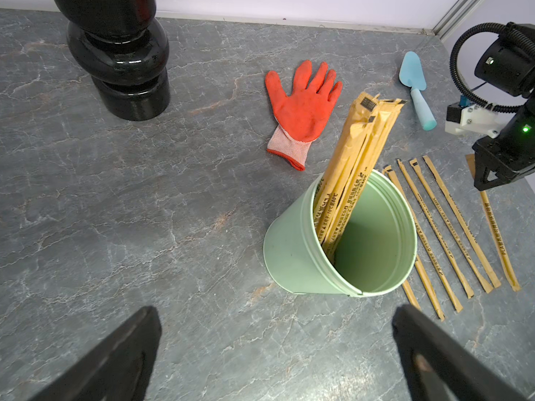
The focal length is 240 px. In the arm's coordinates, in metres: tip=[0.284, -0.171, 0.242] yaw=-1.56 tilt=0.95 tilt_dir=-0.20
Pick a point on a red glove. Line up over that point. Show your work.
Red glove: at (301, 110)
Going straight down, the gripper lands at: (218, 312)
Gap right in the picture ≈ 0.114 m
Gap up in the picture ≈ 0.296 m
Picture right, in the arm's axes = (cos(yaw), sin(yaw)) = (cos(-1.56), sin(-1.56)) = (0.011, -1.000)
Picture up, in the arm's axes = (-sin(yaw), cos(yaw)) = (1.000, 0.011)
Move = gap right × picture right + gap up × picture up = 0.114 × (0.011, -1.000) + 0.296 × (1.000, 0.011) = (0.297, -0.111) m
Goal = tip + move = (0.284, -0.171) + (0.297, -0.111) = (0.581, -0.282) m
Length of the move = √(0.297² + (-0.111)²) = 0.317 m
Lined up before moving (within 0.02 m)? 0.317 ≥ 0.02, so no
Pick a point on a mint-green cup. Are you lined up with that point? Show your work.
Mint-green cup: at (376, 250)
Going straight down, the gripper lands at: (218, 312)
Gap right in the picture ≈ 0.148 m
Gap up in the picture ≈ 0.054 m
Picture right, in the arm's axes = (cos(yaw), sin(yaw)) = (cos(-1.56), sin(-1.56)) = (0.011, -1.000)
Picture up, in the arm's axes = (-sin(yaw), cos(yaw)) = (1.000, 0.011)
Move = gap right × picture right + gap up × picture up = 0.148 × (0.011, -1.000) + 0.054 × (1.000, 0.011) = (0.056, -0.147) m
Goal = tip + move = (0.284, -0.171) + (0.056, -0.147) = (0.340, -0.318) m
Length of the move = √(0.056² + (-0.147)²) = 0.157 m
Lined up (within 0.02 m)? 0.157 ≥ 0.02, so no
